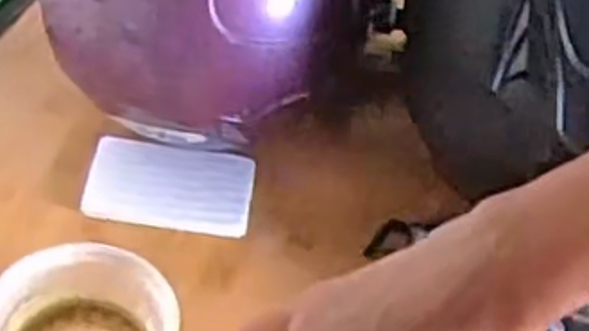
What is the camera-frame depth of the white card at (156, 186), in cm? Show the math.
Edge pixels: (86, 177), (252, 201)
Physical size across the view ≈ 12.6 cm
Size in pixels = √((252 − 86)² + (201 − 177)²) = 168 px
Focal length ≈ 1070 px
Depth = focal length × physical size ÷ size in pixels = 1070 × 12.6 ÷ 168 = 80.2 cm
